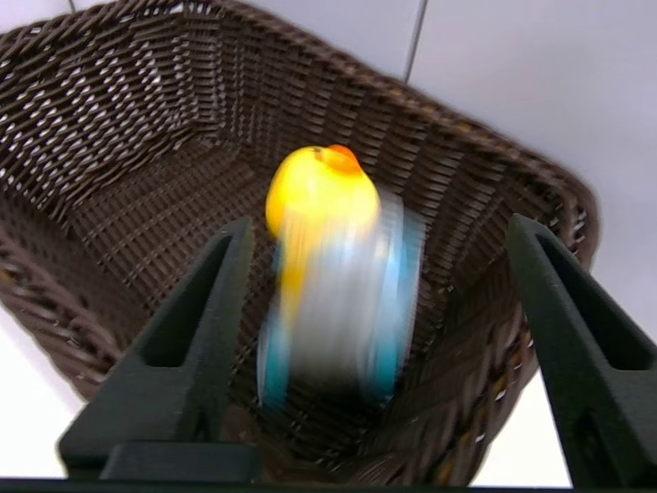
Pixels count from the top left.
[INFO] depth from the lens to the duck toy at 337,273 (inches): 8.2
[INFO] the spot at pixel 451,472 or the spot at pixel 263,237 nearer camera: spot at pixel 451,472
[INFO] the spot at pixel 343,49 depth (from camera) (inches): 10.1
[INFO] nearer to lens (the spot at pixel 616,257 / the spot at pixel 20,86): spot at pixel 616,257
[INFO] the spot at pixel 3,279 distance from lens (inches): 6.0
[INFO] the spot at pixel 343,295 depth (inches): 8.1
